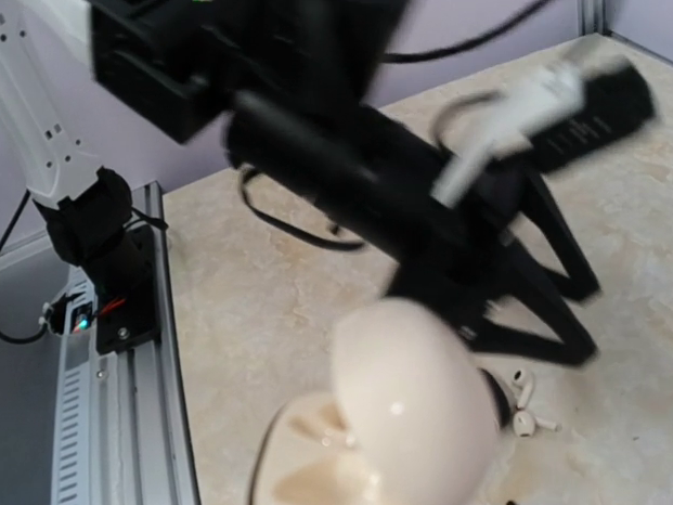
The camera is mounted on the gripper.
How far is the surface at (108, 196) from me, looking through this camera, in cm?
51.6

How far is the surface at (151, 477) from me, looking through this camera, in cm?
40.7

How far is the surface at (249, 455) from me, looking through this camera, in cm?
40.3

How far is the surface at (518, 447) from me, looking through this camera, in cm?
35.5

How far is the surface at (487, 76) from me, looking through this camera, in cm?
76.0

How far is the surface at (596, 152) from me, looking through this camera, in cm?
20.3

